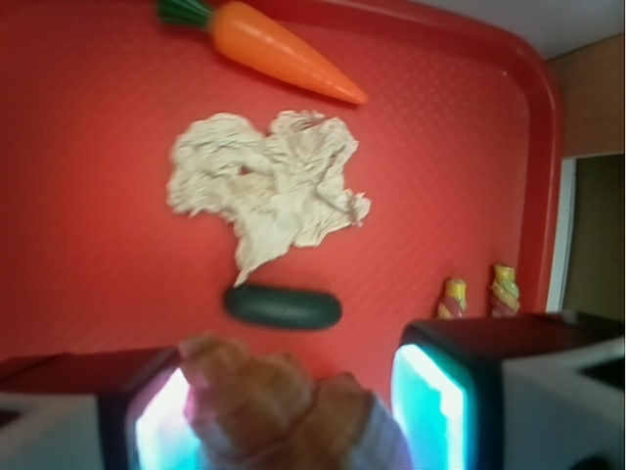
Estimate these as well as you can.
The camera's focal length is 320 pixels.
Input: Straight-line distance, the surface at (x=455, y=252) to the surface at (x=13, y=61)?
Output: ~29.8 centimeters
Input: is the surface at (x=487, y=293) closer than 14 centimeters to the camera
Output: no
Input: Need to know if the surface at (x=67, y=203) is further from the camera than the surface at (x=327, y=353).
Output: no
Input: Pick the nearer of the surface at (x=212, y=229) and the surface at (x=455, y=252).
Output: the surface at (x=212, y=229)
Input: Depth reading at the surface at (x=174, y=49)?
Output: ~17.6 centimeters
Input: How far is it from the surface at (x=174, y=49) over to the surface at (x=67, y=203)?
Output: ~10.6 centimeters
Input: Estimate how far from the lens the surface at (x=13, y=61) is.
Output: ~15.9 centimeters
